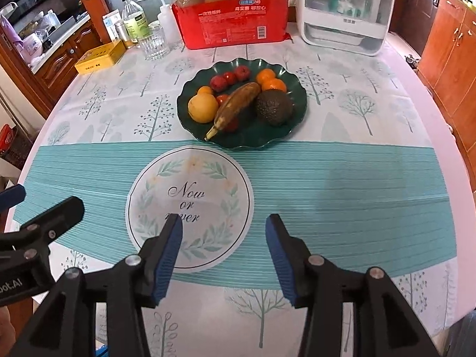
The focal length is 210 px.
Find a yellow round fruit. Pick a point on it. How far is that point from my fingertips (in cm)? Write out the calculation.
Where the fingertips would meet: at (225, 221), depth ≈ 12.9 cm
Yellow round fruit: at (202, 106), depth ≈ 34.6 cm
Forward = object depth - fingertip depth = 34.6 - 12.9 = 21.7 cm
Right of the fingertips ≈ -3.7 cm
Down from the fingertips ≈ -13.1 cm
Distance = √(forward² + right² + down²) = √(21.7² + (-3.7)² + (-13.1)²) = 25.6 cm
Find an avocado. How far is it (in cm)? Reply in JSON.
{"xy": [274, 104], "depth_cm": 31.5}
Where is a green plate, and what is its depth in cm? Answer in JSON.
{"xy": [255, 133], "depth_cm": 35.5}
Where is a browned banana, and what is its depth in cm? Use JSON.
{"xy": [239, 99], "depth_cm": 31.1}
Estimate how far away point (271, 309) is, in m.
0.221
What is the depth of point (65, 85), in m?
1.216
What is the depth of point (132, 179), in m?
0.348
